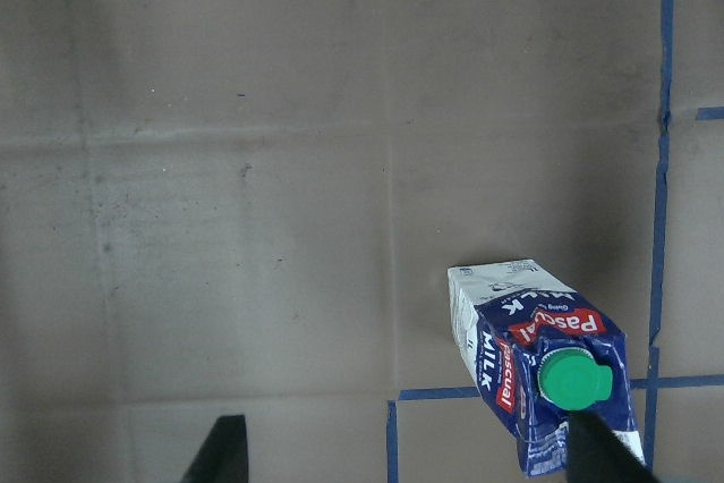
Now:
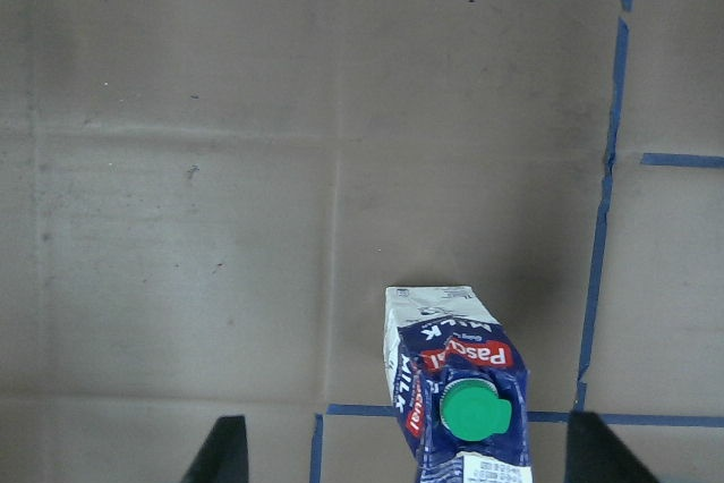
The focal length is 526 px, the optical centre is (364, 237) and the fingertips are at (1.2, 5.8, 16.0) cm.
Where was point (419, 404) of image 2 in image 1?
[509, 379]
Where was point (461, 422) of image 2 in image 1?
[562, 392]
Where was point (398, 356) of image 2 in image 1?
[478, 334]
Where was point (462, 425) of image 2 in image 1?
[564, 395]
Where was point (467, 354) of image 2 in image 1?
[557, 324]
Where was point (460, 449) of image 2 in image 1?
[562, 420]
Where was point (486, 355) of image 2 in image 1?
[576, 323]
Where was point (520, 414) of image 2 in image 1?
[622, 378]
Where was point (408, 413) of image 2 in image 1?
[497, 389]
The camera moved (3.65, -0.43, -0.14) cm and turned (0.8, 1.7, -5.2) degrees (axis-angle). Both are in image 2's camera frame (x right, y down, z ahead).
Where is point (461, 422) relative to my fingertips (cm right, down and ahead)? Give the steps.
In image 1: (562, 392)
Lens distortion: small
Corrected for the turn = (562, 392) rotated by (-0.8, -1.7, 5.2) degrees = (530, 415)
Shift in x = 530 − 461 = 69 px
Pixels from centre = 530 − 364 = 166 px
Depth = (focal length × move right − pixels from centre × move ahead) / shift = (526 × 3.65 − 166 × (-0.14)) / 69 = (1919.9 − (-23.24)) / 69 = 1943.14 / 69 = 28.2 cm
Right of the camera = (x − centre x) × depth / focal length = (461 − 364) × 28.2 / 526 = 5.2 cm
Down from the camera = (y − centre y) × depth / focal length = (422 − 237) × 28.2 / 526 = 9.9 cm
Offset = (right, down, depth) − fingertips = (5.2, 9.9, 28.2) − (1.2, 5.8, 16.0) = (4.0, 4.1, 12.2) cm
Between the fingers? no
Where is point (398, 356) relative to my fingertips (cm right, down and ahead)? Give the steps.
In image 1: (478, 334)
Lens distortion: small
Corrected for the turn = (478, 334) rotated by (-0.8, -1.7, 5.2) degrees = (453, 350)
Shift in x = 453 − 398 = 55 px
Pixels from centre = 453 − 364 = 89 px
Depth = (focal length × move right − pixels from centre × move ahead) / shift = (526 × 3.65 − 89 × (-0.14)) / 55 = (1919.9 − (-12.46)) / 55 = 1932.36 / 55 = 35.1 cm
Right of the camera = (x − centre x) × depth / focal length = (398 − 364) × 35.1 / 526 = 2.3 cm
Down from the camera = (y − centre y) × depth / focal length = (356 − 237) × 35.1 / 526 = 7.9 cm
Offset = (right, down, depth) − fingertips = (2.3, 7.9, 35.1) − (1.2, 5.8, 16.0) = (1.1, 2.1, 19.1) cm
Between the fingers? no
